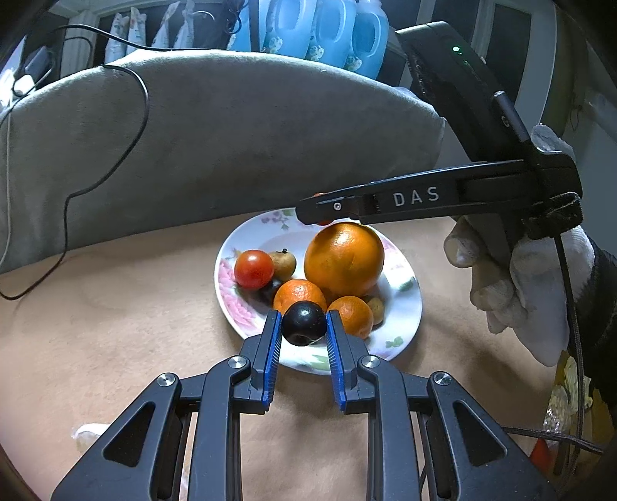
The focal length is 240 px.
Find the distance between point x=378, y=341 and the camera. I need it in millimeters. Approx. 164 millimetres
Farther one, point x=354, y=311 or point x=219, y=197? Point x=219, y=197
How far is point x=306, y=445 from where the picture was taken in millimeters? Approx. 116 millimetres
